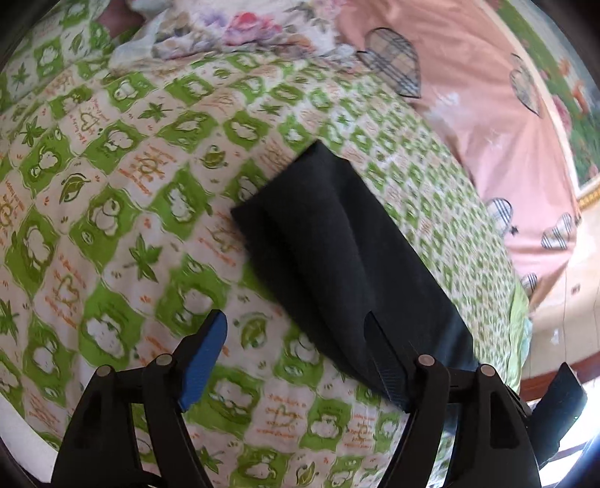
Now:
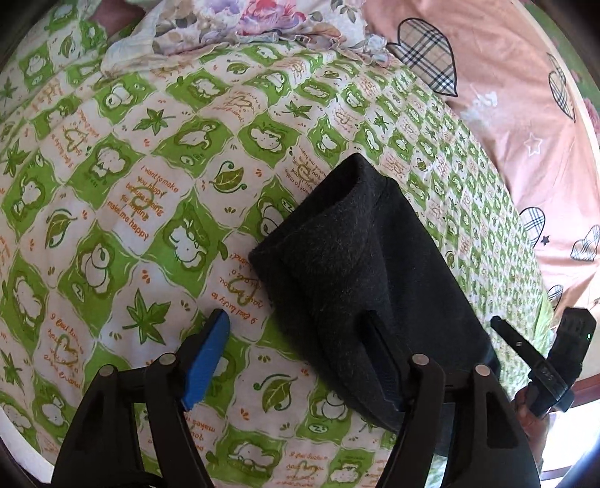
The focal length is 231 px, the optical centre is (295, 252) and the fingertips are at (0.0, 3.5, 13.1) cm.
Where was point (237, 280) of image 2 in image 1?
[220, 232]
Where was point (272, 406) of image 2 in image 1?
[249, 343]
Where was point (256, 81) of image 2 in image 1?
[237, 84]
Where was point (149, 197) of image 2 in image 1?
[153, 165]
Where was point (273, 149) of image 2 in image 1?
[249, 137]
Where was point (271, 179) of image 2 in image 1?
[247, 159]
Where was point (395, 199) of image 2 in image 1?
[349, 173]
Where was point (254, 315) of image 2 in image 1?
[234, 260]
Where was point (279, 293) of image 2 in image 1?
[255, 243]
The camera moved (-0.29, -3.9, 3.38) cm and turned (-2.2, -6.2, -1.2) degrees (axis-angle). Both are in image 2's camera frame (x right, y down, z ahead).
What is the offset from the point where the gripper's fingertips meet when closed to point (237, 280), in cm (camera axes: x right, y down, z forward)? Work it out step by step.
Same point in image 1: (220, 232)
Lens distortion: small
With the camera's turn undone = (220, 232) rotated by (2.2, 6.2, 1.2) degrees = (247, 222)
Parallax in y = 222 - 280 = -58 px
Pixels from centre = 222 - 252 = -30 px
Depth = (focal length × move down - pixels from centre × move ahead) / parallax = (231 × (-3.9) - (-30) × 3.38) / (-58) = (-900.9 - (-101.4)) / (-58) = -799.5 / (-58) = 13.8 cm
Right of the camera = (x - centre x) × depth / focal length = (237 - 295) × 13.8 / 231 = -3.5 cm
Down from the camera = (y - centre y) × depth / focal length = (280 - 252) × 13.8 / 231 = 1.7 cm
Offset = (right, down, depth) - fingertips = (-3.5, 1.7, 13.8) - (0.0, 3.5, 13.1) = (-3.5, -1.8, 0.7) cm
Between the fingers? maybe
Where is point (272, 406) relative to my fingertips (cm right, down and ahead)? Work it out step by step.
Same point in image 1: (249, 343)
Lens distortion: too large to triangulate
Estimated depth ≈ 11.7 cm
Right of the camera ≈ -1.4 cm
Down from the camera ≈ 9.3 cm
Offset = (right, down, depth) - fingertips = (-1.4, 9.3, 11.7) - (0.0, 3.5, 13.1) = (-1.4, 5.8, -1.4) cm
Between the fingers? no
